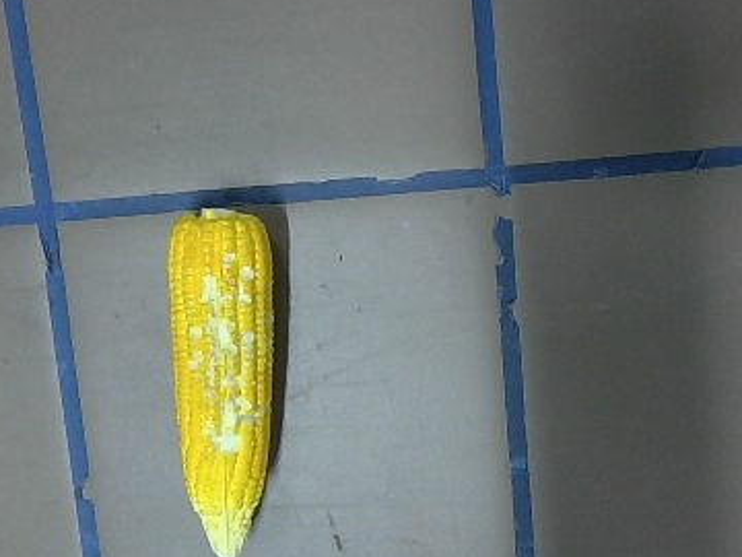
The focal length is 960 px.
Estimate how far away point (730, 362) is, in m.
0.50
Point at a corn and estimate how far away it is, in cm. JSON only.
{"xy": [221, 322], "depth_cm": 45.9}
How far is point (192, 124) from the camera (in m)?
0.49
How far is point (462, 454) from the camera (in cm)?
51.4
